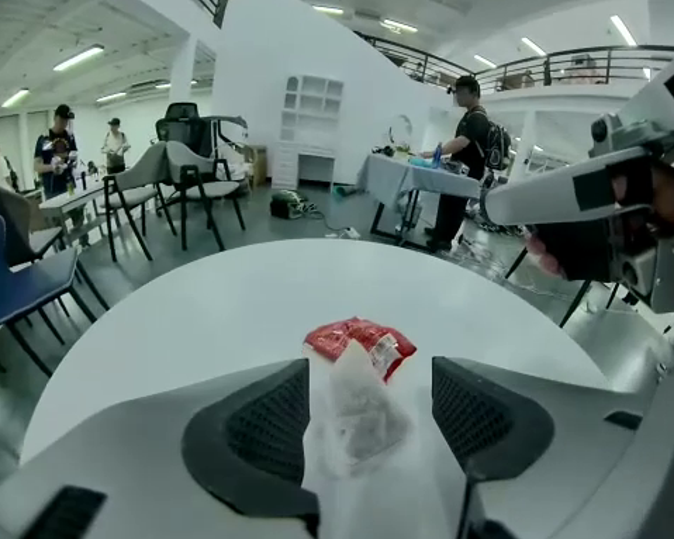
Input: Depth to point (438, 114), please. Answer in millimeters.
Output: Roughly 4823 millimeters.
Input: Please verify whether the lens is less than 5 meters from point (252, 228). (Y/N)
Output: Y
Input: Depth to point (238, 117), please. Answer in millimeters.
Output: It's 2608 millimeters away.
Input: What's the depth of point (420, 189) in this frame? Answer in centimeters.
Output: Roughly 142.0 centimeters.
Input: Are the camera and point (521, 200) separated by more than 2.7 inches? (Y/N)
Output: Y
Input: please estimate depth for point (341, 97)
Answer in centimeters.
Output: 327.1 centimeters, roughly.
